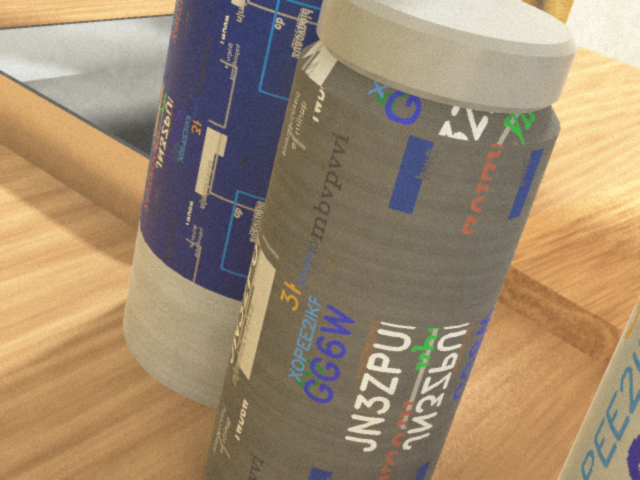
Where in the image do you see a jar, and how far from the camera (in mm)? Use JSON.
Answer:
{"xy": [387, 235], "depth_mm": 202}

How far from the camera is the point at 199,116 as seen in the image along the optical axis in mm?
270

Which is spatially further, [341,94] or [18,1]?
[18,1]

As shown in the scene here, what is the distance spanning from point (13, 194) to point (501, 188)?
253 millimetres

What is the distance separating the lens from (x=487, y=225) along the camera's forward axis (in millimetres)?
205

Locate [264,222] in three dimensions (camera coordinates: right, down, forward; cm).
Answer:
(-1.3, -0.4, 22.8)

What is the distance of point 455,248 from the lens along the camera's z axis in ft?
0.672

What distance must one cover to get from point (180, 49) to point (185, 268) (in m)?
0.064

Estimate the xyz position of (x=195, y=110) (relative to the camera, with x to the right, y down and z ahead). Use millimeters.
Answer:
(-35, -36, 271)

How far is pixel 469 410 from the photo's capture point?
1.097 feet

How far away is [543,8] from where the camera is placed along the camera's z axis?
0.362 metres

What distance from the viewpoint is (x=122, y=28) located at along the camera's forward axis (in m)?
0.536

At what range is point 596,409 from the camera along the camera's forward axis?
0.171 metres

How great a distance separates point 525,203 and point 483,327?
34 mm

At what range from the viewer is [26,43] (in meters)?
0.488

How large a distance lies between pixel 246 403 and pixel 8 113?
0.242m

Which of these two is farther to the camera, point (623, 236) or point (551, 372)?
point (623, 236)

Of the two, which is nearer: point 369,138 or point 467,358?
point 369,138
